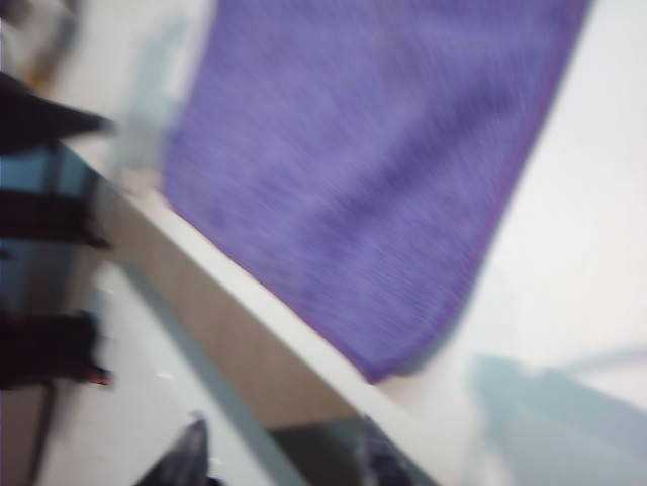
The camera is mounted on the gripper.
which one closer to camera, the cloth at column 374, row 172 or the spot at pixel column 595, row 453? the spot at pixel column 595, row 453
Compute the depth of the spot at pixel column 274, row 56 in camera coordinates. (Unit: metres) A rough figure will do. 0.26 metres
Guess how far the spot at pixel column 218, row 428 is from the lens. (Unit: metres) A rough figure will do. 0.28 metres
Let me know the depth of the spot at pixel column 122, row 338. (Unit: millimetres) 414 millimetres
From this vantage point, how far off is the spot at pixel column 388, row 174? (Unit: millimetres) 203 millimetres
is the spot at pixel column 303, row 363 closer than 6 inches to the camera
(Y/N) N
